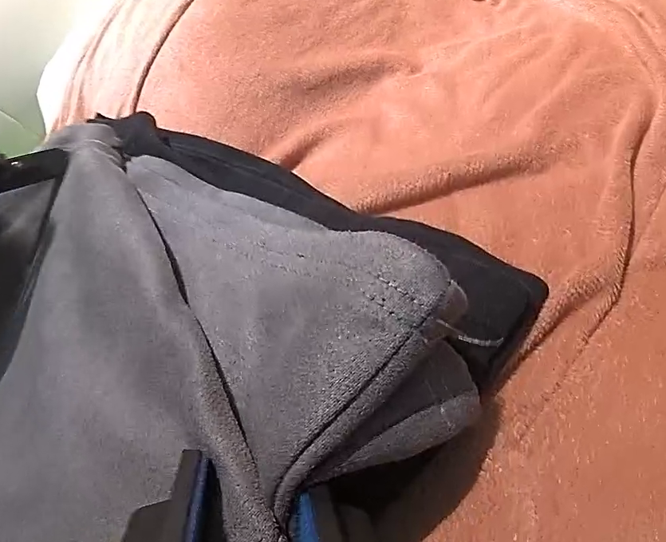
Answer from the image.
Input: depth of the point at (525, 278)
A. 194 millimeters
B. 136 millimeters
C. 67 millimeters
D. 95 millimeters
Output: B.
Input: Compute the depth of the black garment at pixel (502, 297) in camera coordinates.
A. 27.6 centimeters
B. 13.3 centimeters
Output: B.
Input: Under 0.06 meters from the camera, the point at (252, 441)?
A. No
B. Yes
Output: A.
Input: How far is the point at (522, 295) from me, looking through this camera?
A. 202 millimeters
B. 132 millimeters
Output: B.
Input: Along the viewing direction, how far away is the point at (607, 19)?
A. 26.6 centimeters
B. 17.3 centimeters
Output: B.
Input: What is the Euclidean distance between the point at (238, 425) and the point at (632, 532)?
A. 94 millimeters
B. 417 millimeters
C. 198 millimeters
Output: A.
